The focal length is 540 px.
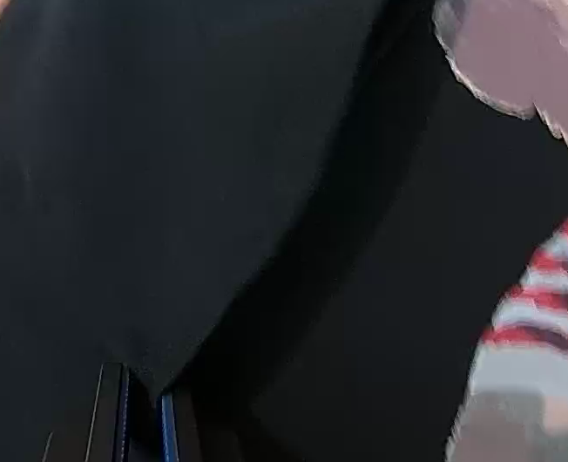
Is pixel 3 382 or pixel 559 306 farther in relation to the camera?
pixel 3 382

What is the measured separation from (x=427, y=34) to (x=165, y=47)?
0.077 metres

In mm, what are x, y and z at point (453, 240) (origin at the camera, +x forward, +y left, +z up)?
(125, -39, -2)

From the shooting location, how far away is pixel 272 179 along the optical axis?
0.140 meters

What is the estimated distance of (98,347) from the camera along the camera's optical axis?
0.138 meters

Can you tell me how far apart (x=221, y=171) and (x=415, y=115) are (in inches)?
2.04

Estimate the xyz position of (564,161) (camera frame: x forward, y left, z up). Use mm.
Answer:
(120, -66, 16)

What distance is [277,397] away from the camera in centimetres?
12.6

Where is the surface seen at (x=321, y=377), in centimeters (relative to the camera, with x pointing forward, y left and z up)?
(12.4, -0.9, -3.2)

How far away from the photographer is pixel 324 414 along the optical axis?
121 millimetres

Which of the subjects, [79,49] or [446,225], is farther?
[79,49]

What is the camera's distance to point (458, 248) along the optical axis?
124 mm

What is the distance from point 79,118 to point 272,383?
3.79 inches

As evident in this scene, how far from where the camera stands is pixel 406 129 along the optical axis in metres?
0.138

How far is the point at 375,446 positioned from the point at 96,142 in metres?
0.112

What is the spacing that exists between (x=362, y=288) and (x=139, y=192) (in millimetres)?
65

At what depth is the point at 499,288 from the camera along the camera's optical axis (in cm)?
11.6

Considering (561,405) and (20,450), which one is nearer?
(561,405)

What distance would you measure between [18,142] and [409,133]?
119mm

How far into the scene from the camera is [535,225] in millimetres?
118

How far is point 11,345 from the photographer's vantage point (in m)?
0.148
